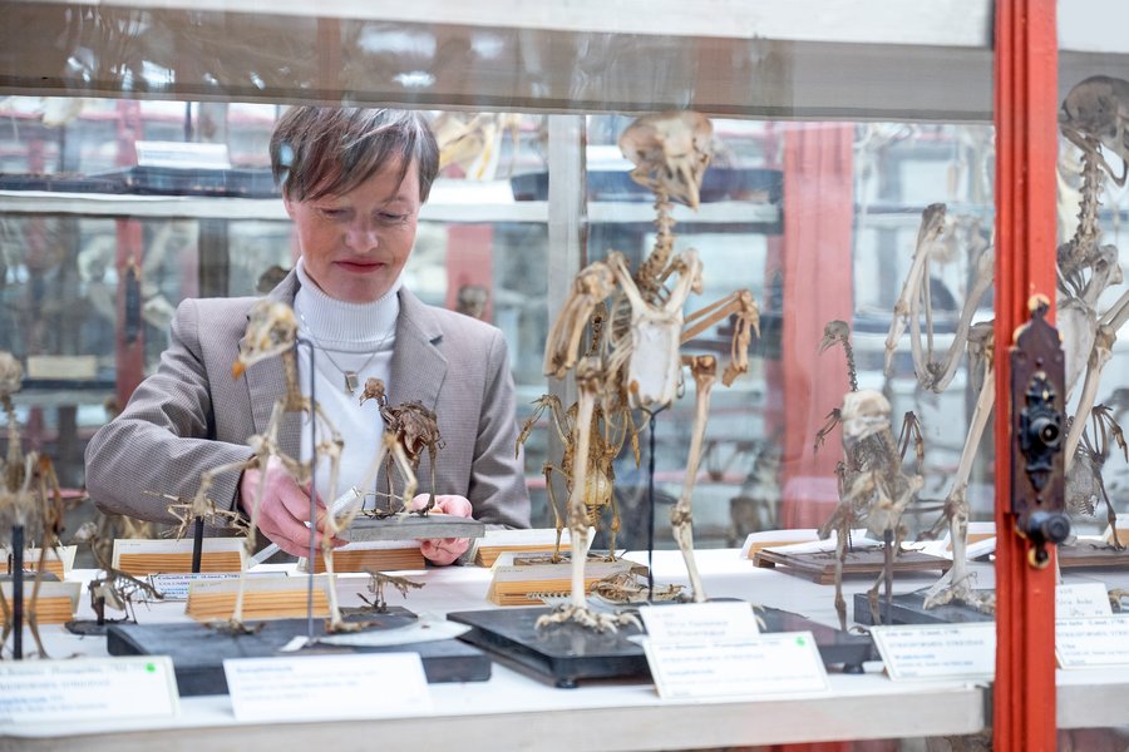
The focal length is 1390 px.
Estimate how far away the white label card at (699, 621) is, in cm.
128.8
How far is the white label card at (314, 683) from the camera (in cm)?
116.1
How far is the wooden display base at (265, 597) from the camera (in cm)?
145.2
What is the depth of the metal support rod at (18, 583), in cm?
124.3
